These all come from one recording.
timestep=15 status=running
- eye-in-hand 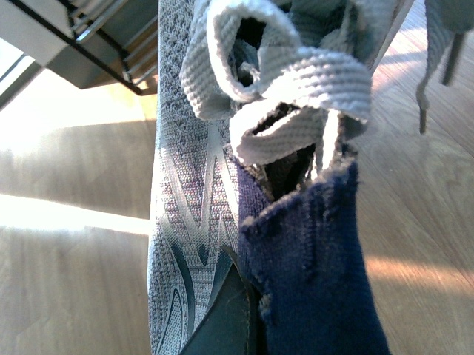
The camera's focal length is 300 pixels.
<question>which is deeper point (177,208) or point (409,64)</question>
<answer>point (409,64)</answer>
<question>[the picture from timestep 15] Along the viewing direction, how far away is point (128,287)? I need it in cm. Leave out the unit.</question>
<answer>54.3</answer>
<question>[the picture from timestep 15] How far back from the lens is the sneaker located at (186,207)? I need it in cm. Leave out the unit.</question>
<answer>12.2</answer>
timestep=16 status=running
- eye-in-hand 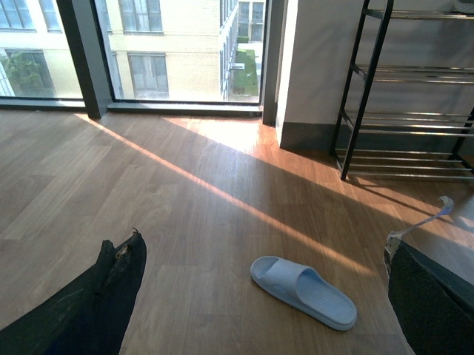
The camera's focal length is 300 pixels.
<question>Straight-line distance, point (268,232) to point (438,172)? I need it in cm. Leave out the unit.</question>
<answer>72.0</answer>
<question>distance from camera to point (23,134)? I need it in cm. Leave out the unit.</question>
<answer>134.2</answer>
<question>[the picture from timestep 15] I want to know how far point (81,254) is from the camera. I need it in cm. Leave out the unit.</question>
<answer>62.8</answer>
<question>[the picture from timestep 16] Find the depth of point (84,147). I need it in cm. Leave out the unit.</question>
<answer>122.4</answer>
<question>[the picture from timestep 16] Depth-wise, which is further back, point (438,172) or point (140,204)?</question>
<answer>point (438,172)</answer>
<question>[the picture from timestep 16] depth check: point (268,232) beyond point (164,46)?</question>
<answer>no</answer>
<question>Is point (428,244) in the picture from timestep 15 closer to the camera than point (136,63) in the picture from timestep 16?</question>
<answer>yes</answer>
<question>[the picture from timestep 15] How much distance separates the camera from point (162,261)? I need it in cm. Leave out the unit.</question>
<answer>12.5</answer>
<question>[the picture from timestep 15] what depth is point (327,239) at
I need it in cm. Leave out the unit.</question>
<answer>6.0</answer>
